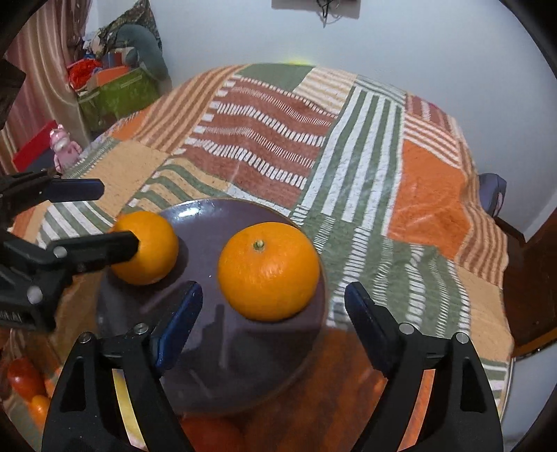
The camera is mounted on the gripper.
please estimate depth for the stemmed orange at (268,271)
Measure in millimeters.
121 millimeters.

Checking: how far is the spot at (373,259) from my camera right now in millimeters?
184 millimeters.

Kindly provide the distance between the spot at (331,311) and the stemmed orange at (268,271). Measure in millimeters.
65 millimeters.

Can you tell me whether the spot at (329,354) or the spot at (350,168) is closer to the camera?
The spot at (329,354).

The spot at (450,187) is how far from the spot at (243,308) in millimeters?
281 millimeters.

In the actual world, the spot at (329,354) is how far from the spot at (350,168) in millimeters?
206 millimeters.

